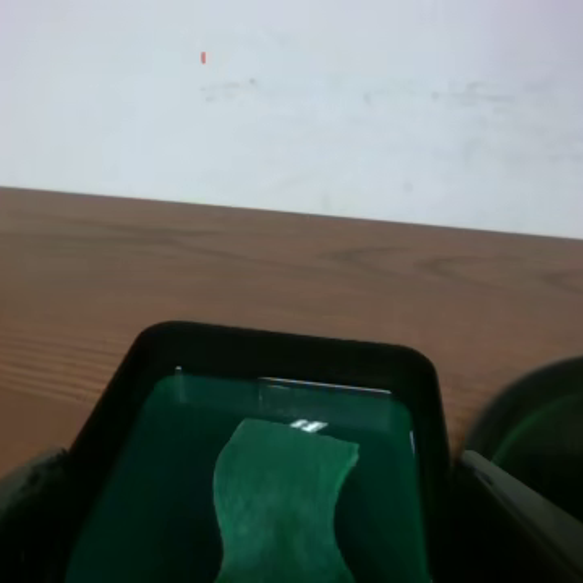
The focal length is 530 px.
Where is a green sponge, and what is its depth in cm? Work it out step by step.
Position in the image: (284, 467)
Endpoints: (214, 501), (336, 501)
Apparent size = 336 - 214 = 122 px
Physical size ≈ 5.8 cm
Depth = focal length · physical size / apparent size = 530 · 5.8 / 122 = 25.2 cm
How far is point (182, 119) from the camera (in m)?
0.58
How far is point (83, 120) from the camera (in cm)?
60.2
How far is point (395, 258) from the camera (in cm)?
52.5
